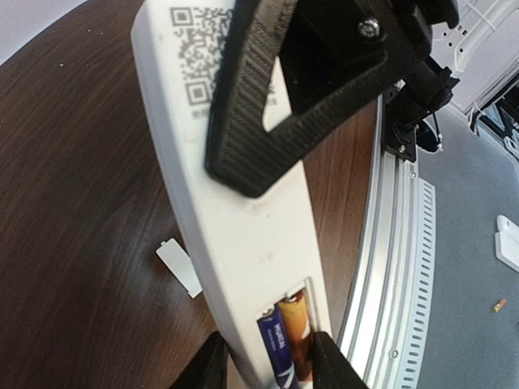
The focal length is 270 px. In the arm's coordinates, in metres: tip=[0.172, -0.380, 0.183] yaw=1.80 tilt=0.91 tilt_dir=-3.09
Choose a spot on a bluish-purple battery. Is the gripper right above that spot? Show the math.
Bluish-purple battery: at (271, 323)
Where the gripper would land: (269, 344)
Offset right in the image ~ -0.004 m
Offset up in the image ~ 0.007 m
Image right, in the arm's axes = (cos(yaw), sin(yaw)) = (cos(1.80), sin(1.80)) = (-0.227, 0.974)
Image up, in the arm's axes = (-sin(yaw), cos(yaw)) = (-0.974, -0.227)
Move = offset right * image right + offset up * image up = -0.004 * (-0.227, 0.974) + 0.007 * (-0.974, -0.227) = (-0.006, -0.005) m
Target = tip + move = (0.172, -0.380) + (-0.006, -0.005) = (0.166, -0.385) m
Length of the move = sqrt((-0.006)**2 + (-0.005)**2) = 0.008 m
Lined up (within 0.02 m)? 0.008 < 0.02, so yes
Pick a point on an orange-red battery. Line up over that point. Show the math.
Orange-red battery: at (293, 307)
Where the gripper would land: (269, 344)
Offset right in the image ~ 0.003 m
Offset up in the image ~ 0.013 m
Image right, in the arm's axes = (cos(yaw), sin(yaw)) = (cos(1.80), sin(1.80)) = (-0.227, 0.974)
Image up, in the arm's axes = (-sin(yaw), cos(yaw)) = (-0.974, -0.227)
Move = offset right * image right + offset up * image up = 0.003 * (-0.227, 0.974) + 0.013 * (-0.974, -0.227) = (-0.013, 0.000) m
Target = tip + move = (0.172, -0.380) + (-0.013, 0.000) = (0.159, -0.380) m
Length of the move = sqrt((-0.013)**2 + 0.000**2) = 0.013 m
Lined up before the move (within 0.02 m)? 0.013 < 0.02, so yes
